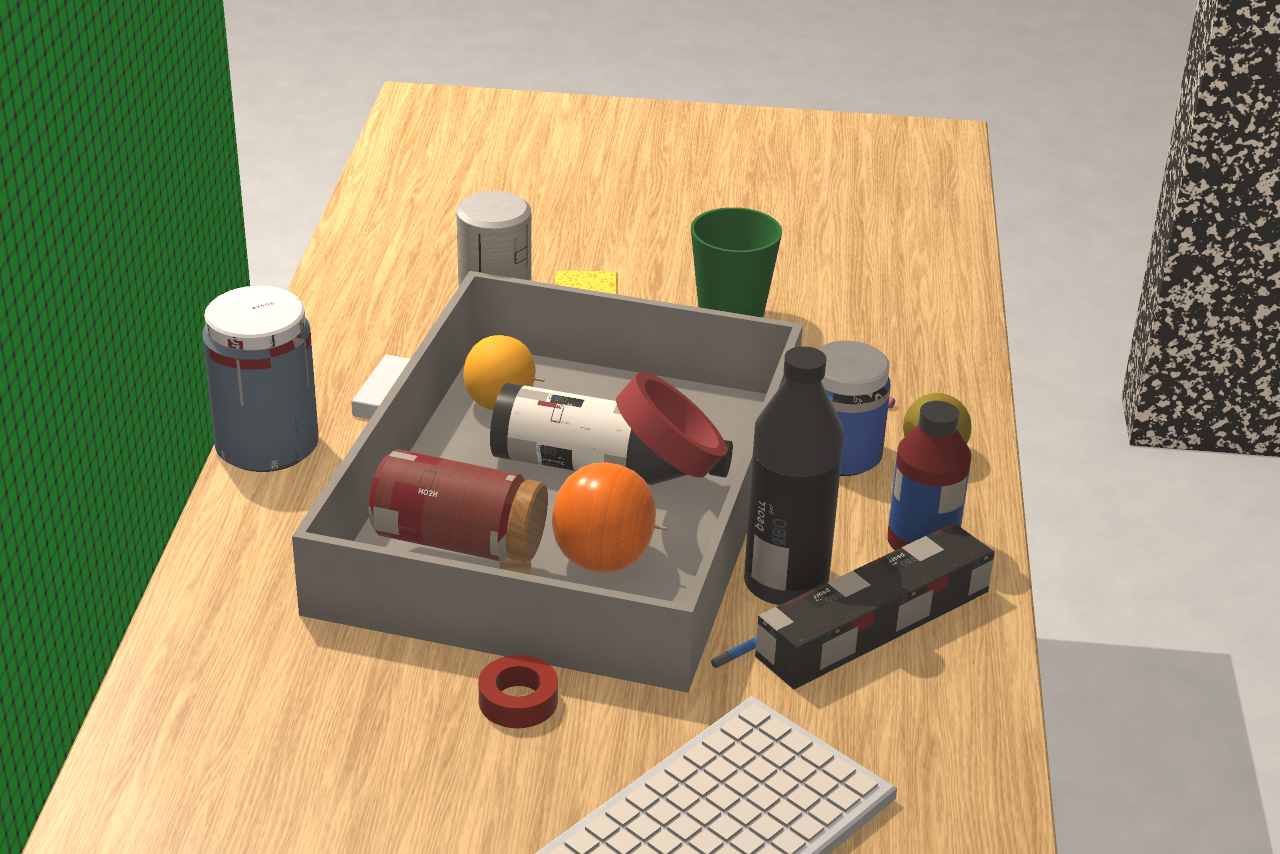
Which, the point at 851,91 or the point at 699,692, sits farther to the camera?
the point at 851,91

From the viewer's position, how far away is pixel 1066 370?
3.20 m

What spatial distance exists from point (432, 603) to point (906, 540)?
37.8cm

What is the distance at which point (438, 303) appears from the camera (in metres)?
1.90

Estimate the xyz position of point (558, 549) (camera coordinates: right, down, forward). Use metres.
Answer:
(-0.064, 0.096, 1.595)

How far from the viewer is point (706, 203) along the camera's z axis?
6.805 ft

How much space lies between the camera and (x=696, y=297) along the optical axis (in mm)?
1921

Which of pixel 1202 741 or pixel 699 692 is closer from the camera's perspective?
pixel 699 692

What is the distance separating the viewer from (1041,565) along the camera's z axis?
279.5cm

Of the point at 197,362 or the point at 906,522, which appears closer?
the point at 906,522

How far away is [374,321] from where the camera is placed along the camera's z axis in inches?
73.65

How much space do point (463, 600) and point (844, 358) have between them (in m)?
0.39

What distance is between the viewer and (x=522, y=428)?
1.65 m

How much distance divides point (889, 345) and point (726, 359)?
17.5cm

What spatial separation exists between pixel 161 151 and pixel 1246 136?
4.791 ft

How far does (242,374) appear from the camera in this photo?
5.291 feet

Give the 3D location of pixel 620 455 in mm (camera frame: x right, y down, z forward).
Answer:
(-16, 23, 1635)

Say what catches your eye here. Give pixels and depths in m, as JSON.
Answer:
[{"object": "bottle", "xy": [575, 434], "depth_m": 1.640}, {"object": "jar", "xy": [858, 401], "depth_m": 1.643}]
